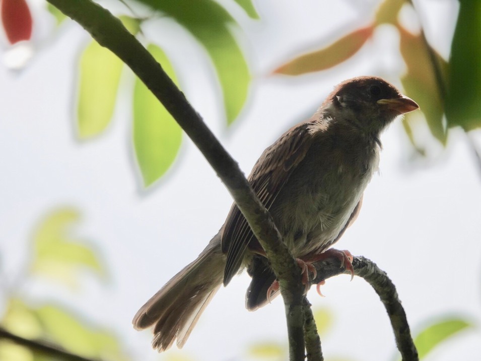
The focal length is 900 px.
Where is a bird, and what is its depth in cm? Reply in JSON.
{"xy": [294, 204], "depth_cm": 30.6}
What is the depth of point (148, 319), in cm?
31.0
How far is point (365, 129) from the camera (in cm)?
33.0
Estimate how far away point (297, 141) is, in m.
0.315
